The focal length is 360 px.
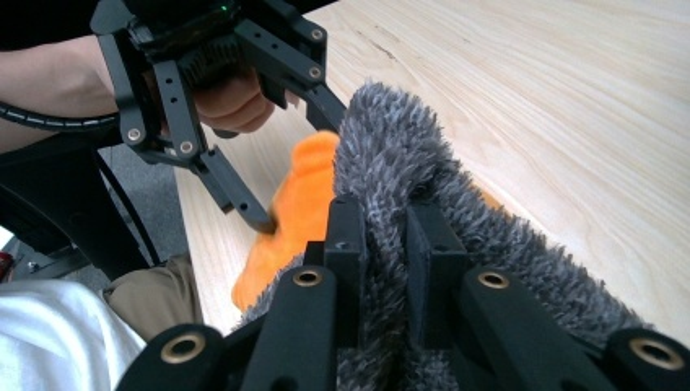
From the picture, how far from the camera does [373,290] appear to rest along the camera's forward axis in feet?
0.27

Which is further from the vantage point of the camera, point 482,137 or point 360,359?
point 482,137

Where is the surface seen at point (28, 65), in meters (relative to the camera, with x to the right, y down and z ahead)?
(-0.215, -0.088, 0.239)

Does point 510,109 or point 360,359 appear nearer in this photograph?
point 360,359

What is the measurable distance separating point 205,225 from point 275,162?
82mm

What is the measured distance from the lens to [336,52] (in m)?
0.43

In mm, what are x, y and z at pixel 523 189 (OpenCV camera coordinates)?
(130, -4, 256)

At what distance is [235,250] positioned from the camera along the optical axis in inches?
10.57

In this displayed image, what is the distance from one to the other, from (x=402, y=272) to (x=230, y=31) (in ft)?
0.48

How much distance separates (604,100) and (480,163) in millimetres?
129

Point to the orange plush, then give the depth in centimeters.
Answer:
(296, 212), 12.9 centimeters

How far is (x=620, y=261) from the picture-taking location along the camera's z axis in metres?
0.21

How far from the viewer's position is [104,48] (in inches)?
6.03

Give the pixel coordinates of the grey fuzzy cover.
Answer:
[391,153]

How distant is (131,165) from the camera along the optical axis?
1539 mm

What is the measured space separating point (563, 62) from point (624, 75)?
5.1 centimetres

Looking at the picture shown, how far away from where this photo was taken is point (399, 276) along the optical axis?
8.3 cm

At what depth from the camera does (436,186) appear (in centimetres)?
9.3

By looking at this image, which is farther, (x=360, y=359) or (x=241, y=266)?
(x=241, y=266)
